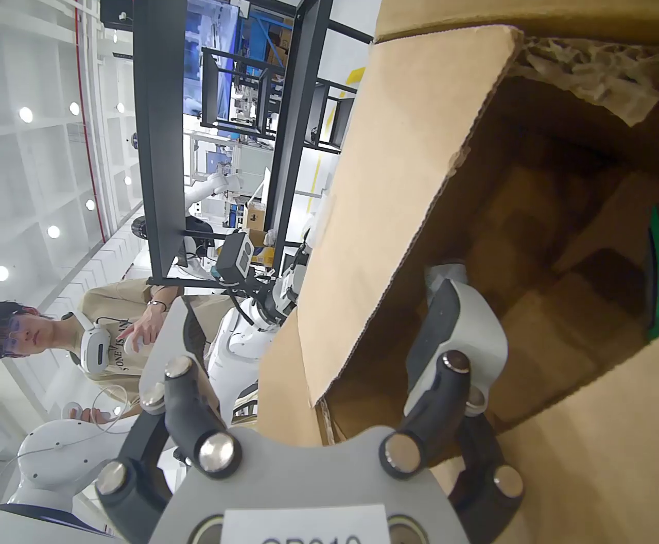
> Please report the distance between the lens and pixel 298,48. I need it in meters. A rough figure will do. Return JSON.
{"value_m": 0.67}
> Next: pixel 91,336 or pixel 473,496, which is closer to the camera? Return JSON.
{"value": "pixel 473,496"}
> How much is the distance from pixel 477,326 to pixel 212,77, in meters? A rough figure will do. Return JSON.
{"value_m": 1.70}
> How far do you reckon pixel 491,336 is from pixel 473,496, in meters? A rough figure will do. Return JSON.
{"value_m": 0.04}
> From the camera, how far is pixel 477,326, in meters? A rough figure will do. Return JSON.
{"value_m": 0.08}
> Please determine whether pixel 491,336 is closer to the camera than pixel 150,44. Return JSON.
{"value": true}
